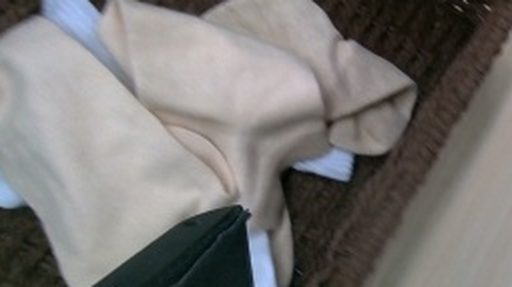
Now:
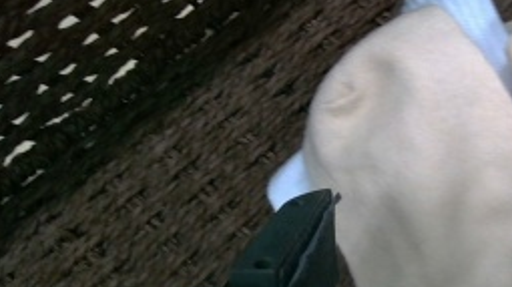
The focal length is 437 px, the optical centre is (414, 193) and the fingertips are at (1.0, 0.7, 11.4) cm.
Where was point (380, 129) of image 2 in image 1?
[18, 110]
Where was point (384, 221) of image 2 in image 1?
[39, 171]
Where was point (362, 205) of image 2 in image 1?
[25, 165]
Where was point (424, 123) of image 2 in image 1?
[40, 98]
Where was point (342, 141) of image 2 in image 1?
out of view
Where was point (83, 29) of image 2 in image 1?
out of view
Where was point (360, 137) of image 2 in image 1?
[7, 119]
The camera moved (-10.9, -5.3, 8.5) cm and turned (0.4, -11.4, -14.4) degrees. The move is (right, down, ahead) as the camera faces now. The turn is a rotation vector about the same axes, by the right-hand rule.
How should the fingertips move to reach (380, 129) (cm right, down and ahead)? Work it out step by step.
Same point in image 1: (18, 110)
Lens distortion: small
With the camera's turn undone = (18, 110) rotated by (-0.4, 11.4, 14.4) degrees = (180, 51)
Shift in x = 180 - 380 = -200 px
Pixels from centre = 180 - 414 = -234 px
Depth = (focal length * move right - pixels from centre * move ahead) / shift = (437 * (-10.9) - (-234) * 8.5) / (-200) = (-4763.3 - (-1989)) / (-200) = -2774.3 / (-200) = 13.9 cm
Right of the camera = (x - centre x) * depth / focal length = (380 - 414) * 13.9 / 437 = -1.1 cm
Down from the camera = (y - centre y) * depth / focal length = (129 - 193) * 13.9 / 437 = -2.0 cm
Offset = (right, down, depth) - fingertips = (-1.1, -2.0, 13.9) - (1.0, 0.7, 11.4) = (-2.1, -2.7, 2.5) cm
Would the fingertips close on that exact spot? no
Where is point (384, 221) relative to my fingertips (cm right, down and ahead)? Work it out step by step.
Same point in image 1: (39, 171)
Lens distortion: small
With the camera's turn undone = (39, 171) rotated by (-0.4, 11.4, 14.4) degrees = (183, 106)
Shift in x = 183 - 384 = -201 px
Pixels from centre = 183 - 414 = -231 px
Depth = (focal length * move right - pixels from centre * move ahead) / shift = (437 * (-10.9) - (-231) * 8.5) / (-201) = (-4763.3 - (-1963.5)) / (-201) = -2799.8 / (-201) = 13.9 cm
Right of the camera = (x - centre x) * depth / focal length = (384 - 414) * 13.9 / 437 = -1.0 cm
Down from the camera = (y - centre y) * depth / focal length = (221 - 193) * 13.9 / 437 = 0.9 cm
Offset = (right, down, depth) - fingertips = (-1.0, 0.9, 13.9) - (1.0, 0.7, 11.4) = (-2.0, 0.2, 2.5) cm
Would the fingertips close on that exact spot? no
